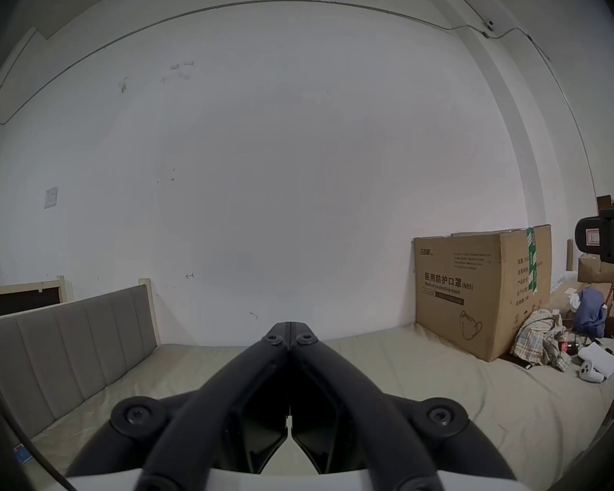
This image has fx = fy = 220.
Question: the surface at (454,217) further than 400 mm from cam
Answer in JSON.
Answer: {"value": true}

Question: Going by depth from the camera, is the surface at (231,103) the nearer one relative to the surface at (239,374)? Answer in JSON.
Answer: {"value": false}

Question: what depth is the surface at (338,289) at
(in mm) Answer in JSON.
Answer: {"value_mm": 1012}

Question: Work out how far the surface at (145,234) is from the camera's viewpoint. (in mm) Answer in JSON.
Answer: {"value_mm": 874}

